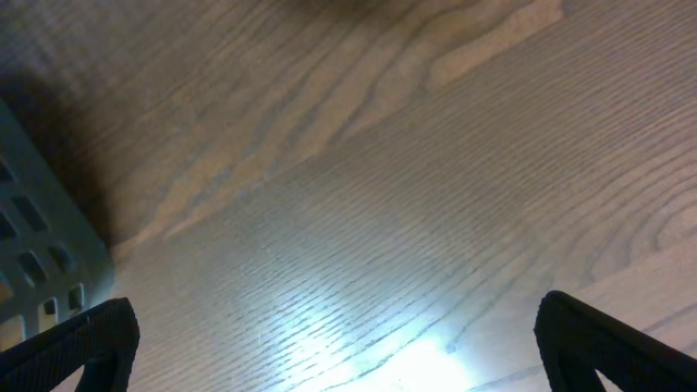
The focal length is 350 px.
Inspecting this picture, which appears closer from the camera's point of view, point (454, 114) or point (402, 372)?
point (454, 114)

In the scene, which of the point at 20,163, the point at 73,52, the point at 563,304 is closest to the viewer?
the point at 563,304

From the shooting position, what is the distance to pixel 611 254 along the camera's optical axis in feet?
0.830

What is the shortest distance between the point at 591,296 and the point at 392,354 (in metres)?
0.153

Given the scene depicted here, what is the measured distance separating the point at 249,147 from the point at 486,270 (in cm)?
19.4

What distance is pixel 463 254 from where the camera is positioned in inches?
10.14

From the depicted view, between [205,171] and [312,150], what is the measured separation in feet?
0.263

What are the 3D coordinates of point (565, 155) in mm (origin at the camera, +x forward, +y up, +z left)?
(246, 28, -155)

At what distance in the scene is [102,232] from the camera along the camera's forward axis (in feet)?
0.875

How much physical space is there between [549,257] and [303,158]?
0.631ft

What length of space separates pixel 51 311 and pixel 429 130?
255 mm

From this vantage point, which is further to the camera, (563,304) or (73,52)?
(73,52)

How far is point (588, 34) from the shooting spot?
236 mm

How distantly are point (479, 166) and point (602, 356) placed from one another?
19.2 centimetres

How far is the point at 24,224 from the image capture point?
0.202 meters

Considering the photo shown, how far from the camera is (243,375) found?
276mm

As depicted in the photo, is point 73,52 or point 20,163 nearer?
point 20,163

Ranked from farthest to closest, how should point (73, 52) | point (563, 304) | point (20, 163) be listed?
point (73, 52) > point (20, 163) > point (563, 304)

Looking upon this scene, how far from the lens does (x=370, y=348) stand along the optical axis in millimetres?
269

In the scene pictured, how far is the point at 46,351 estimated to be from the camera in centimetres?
6.5

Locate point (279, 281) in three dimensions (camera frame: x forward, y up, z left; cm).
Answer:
(26.5, -6.5, 4.9)

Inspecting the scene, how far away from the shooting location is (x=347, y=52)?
24.4cm

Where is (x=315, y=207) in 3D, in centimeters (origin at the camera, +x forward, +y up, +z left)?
(25.8, -0.9, 2.2)
